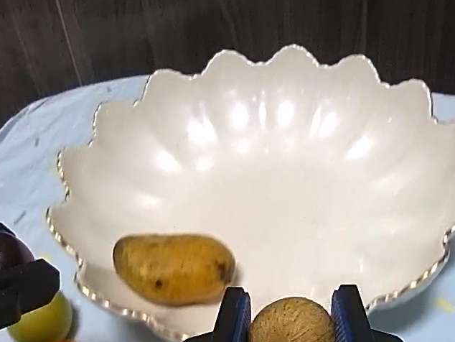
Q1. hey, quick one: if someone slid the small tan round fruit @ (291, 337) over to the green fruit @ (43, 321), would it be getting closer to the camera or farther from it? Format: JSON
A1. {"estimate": "farther"}

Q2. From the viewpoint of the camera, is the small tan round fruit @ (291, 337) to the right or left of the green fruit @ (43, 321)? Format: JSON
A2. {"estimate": "right"}

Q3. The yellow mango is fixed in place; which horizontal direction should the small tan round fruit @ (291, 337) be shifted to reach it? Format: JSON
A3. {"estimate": "left"}

